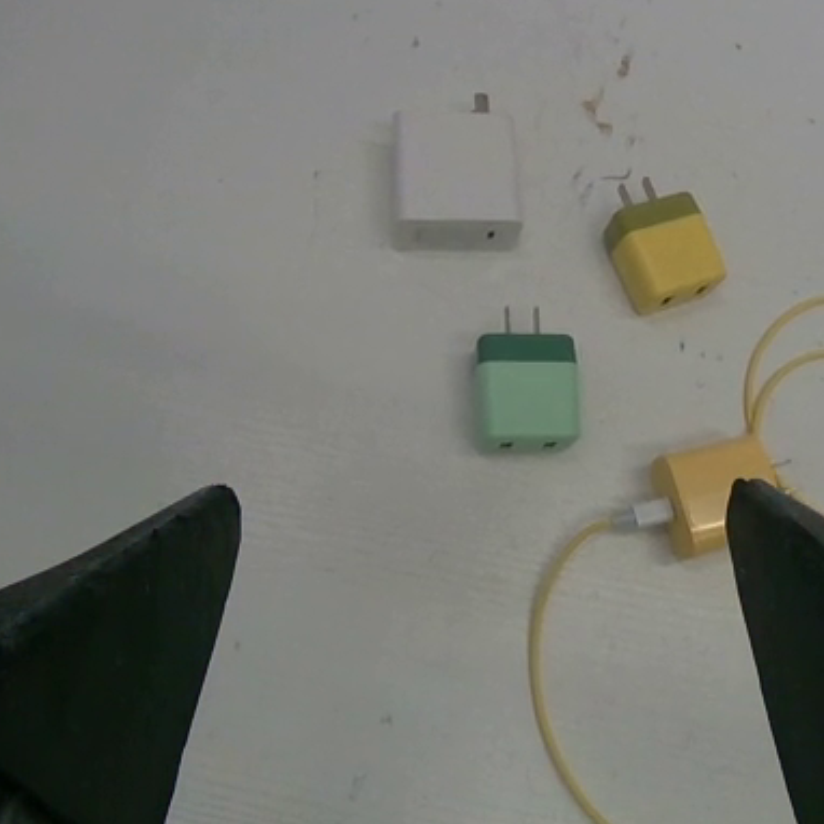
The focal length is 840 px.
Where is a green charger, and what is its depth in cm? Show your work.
Pixel: (525, 372)
Endpoints: (527, 335), (527, 451)
Apparent size = 451 - 335 = 116 px
Real size ≈ 4.7 cm
Distance from the camera = focal length * real size / apparent size = 840 * 4.7 / 116 = 34.0 cm
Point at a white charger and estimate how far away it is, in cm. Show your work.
Pixel: (458, 199)
Endpoints: (458, 113), (458, 249)
Apparent size = 249 - 113 = 136 px
Real size ≈ 6.1 cm
Distance from the camera = focal length * real size / apparent size = 840 * 6.1 / 136 = 37.7 cm
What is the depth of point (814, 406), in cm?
38.6
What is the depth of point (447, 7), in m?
0.429
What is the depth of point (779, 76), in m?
0.451
